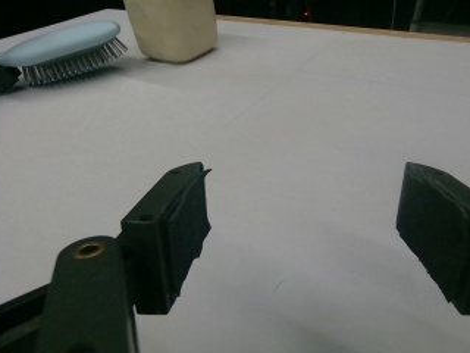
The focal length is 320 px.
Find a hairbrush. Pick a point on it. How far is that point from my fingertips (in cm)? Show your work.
Where the fingertips would meet: at (302, 195), depth ≈ 11.2 cm
Hairbrush: at (60, 47), depth ≈ 32.5 cm
Forward = object depth - fingertip depth = 32.5 - 11.2 = 21.3 cm
Right of the fingertips ≈ -23.1 cm
Down from the fingertips ≈ -13.8 cm
Distance = √(forward² + right² + down²) = √(21.3² + (-23.1)² + (-13.8)²) = 34.3 cm
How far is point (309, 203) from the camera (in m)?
0.186
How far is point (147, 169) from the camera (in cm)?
21.9
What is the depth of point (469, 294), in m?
0.073
